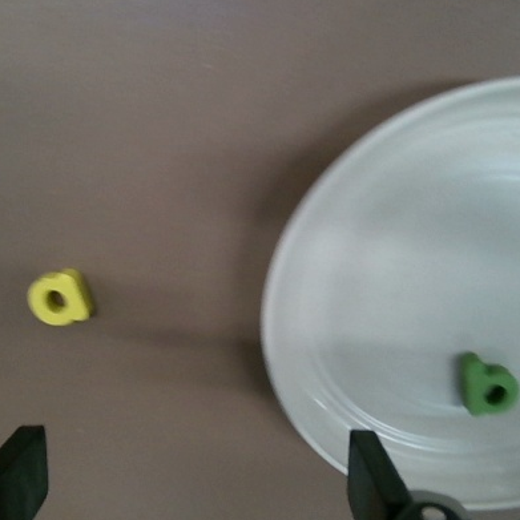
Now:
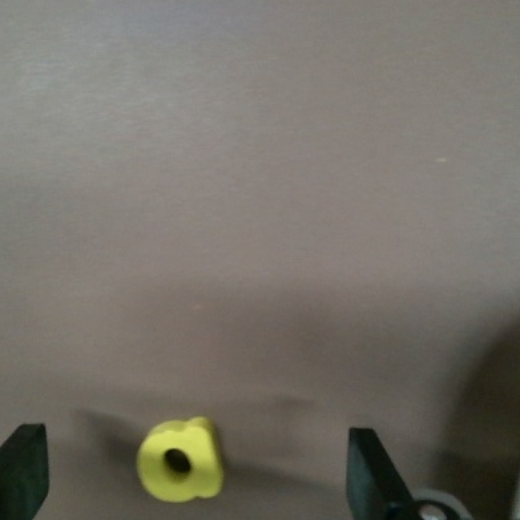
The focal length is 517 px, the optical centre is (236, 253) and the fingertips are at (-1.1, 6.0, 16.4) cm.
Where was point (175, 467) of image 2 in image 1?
[55, 301]
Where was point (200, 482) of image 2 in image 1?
[73, 311]
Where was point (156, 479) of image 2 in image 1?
[43, 311]
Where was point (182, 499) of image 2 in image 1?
[63, 323]
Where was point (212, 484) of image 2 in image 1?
[82, 313]
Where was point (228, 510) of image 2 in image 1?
[96, 328]
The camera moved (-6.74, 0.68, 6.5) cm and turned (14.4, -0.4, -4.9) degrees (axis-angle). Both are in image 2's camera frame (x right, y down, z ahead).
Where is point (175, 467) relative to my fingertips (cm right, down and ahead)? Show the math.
In image 1: (55, 301)
Lens distortion: small
Without the rotation = (55, 301) rotated by (-14.4, 0.4, 4.9) degrees = (40, 421)
Shift in x = 40 − 175 = -135 px
Pixels from centre = 40 − 236 = -196 px
Depth = (focal length × move right − pixels from centre × move ahead) ÷ shift = (517 × (-6.74) − (-196) × 6.5) ÷ (-135) = (-3484.58 − (-1274)) ÷ (-135) = -2210.58 ÷ (-135) = 16.4 cm
Right of the camera = (x − centre x) × depth ÷ focal length = (175 − 236) × 16.4 ÷ 517 = -1.9 cm
Down from the camera = (y − centre y) × depth ÷ focal length = (467 − 253) × 16.4 ÷ 517 = 6.8 cm
Offset = (right, down, depth) − fingertips = (-1.9, 6.8, 16.4) − (-1.1, 6.0, 16.4) = (-0.8, 0.8, 0.0) cm
Is that point where the fingertips would close? yes
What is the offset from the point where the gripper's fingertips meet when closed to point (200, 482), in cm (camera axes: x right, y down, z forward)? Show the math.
In image 1: (73, 311)
Lens distortion: small
Without the rotation = (73, 311) rotated by (-14.4, 0.4, 4.9) degrees = (57, 434)
Shift in x = 57 − 200 = -143 px
Pixels from centre = 57 − 236 = -179 px
Depth = (focal length × move right − pixels from centre × move ahead) ÷ shift = (517 × (-6.74) − (-179) × 6.5) ÷ (-143) = (-3484.58 − (-1163.5)) ÷ (-143) = -2321.08 ÷ (-143) = 16.2 cm
Right of the camera = (x − centre x) × depth ÷ focal length = (200 − 236) × 16.2 ÷ 517 = -1.1 cm
Down from the camera = (y − centre y) × depth ÷ focal length = (482 − 253) × 16.2 ÷ 517 = 7.2 cm
Offset = (right, down, depth) − fingertips = (-1.1, 7.2, 16.2) − (-1.1, 6.0, 16.4) = (0.0, 1.2, -0.2) cm
Is that point where the fingertips would close? maybe
